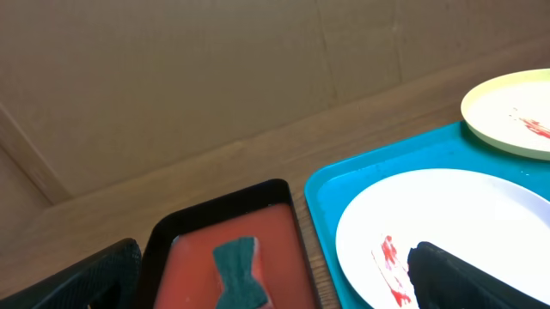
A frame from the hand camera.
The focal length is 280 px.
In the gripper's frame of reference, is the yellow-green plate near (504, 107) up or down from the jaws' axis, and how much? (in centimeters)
4 cm down
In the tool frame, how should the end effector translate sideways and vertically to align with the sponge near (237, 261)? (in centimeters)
4 cm left, then 15 cm down
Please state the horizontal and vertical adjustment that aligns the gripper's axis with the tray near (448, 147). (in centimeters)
23 cm right, then 8 cm down
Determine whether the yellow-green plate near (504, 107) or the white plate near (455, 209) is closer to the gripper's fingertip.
the white plate
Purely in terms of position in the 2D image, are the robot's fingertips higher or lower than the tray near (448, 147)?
lower
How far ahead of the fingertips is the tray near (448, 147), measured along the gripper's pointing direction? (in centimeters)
27 cm
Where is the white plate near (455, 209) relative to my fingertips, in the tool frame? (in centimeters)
18 cm right, then 10 cm down, then 16 cm forward
